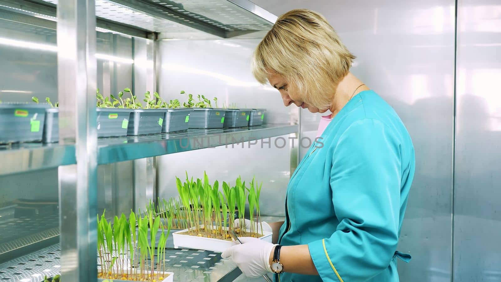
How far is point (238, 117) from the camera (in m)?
1.74
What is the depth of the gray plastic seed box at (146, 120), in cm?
115.2
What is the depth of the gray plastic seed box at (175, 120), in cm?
131.9
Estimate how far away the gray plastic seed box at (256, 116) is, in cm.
197.0
